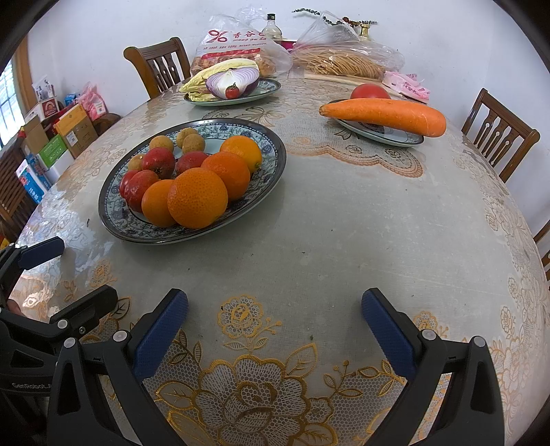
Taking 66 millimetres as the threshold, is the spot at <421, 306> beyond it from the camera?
yes

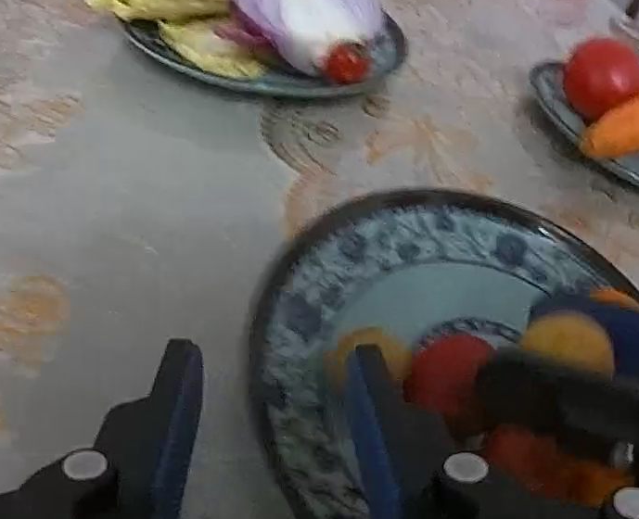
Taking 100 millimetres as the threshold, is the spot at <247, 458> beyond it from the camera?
yes

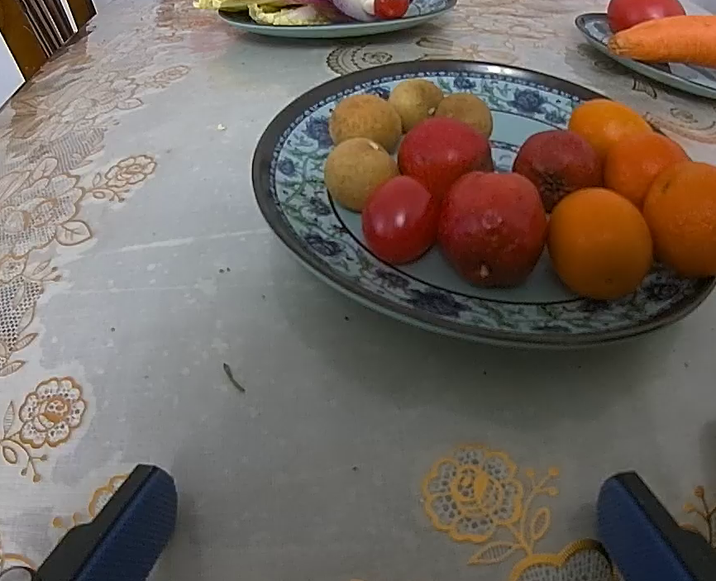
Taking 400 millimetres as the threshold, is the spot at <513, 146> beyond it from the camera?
no

